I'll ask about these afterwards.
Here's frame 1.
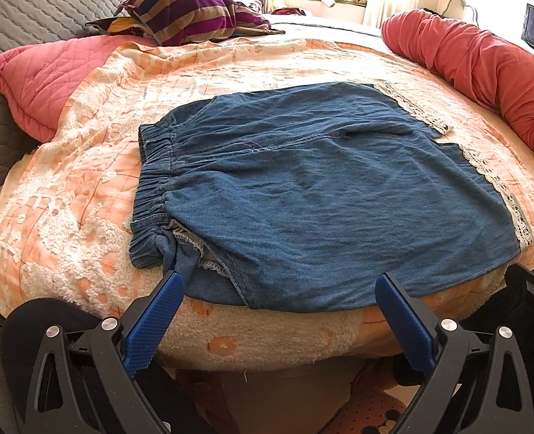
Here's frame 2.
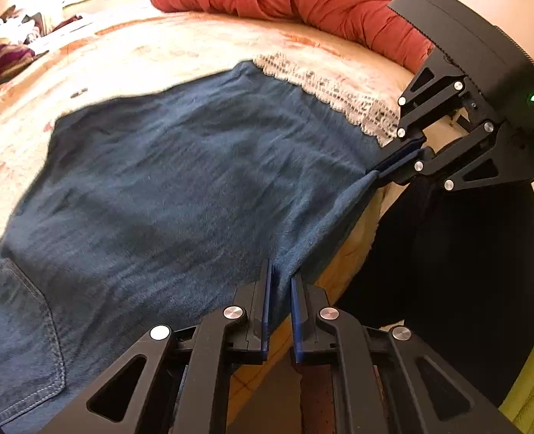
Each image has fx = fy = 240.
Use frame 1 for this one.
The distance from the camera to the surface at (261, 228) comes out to 0.180 metres.
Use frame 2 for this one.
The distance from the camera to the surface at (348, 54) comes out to 0.408 metres.
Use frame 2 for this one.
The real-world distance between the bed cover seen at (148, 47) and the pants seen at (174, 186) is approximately 0.417 metres.
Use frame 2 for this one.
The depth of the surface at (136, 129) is 0.160 metres.
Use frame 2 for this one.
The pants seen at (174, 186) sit 0.135 metres from the camera.
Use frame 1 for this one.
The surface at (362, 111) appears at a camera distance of 0.333 metres.
